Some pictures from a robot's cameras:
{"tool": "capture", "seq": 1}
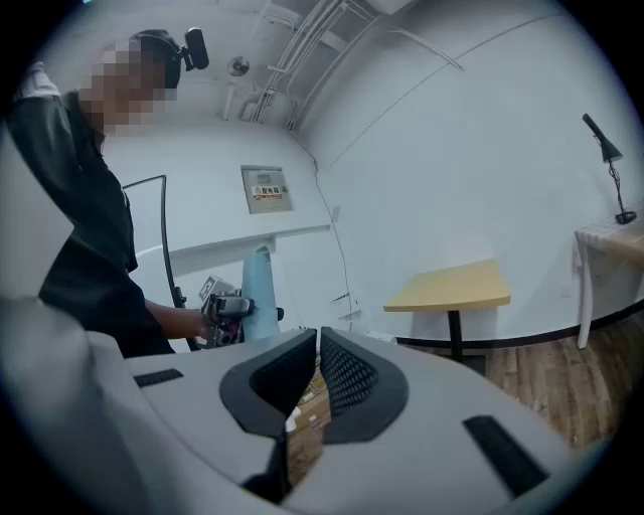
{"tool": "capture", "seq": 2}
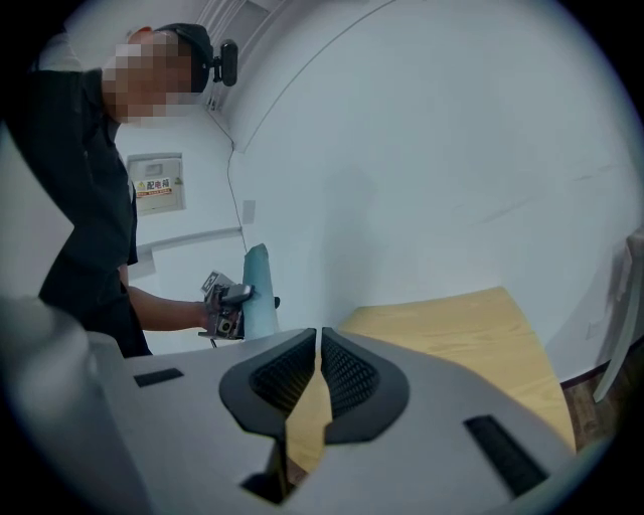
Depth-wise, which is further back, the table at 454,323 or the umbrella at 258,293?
the table
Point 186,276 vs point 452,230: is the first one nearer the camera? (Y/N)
N
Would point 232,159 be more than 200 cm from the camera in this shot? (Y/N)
N
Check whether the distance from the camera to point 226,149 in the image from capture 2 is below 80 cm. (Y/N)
N
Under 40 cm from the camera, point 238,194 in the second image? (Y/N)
N
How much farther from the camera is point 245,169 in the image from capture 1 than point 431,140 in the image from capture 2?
96.4 cm
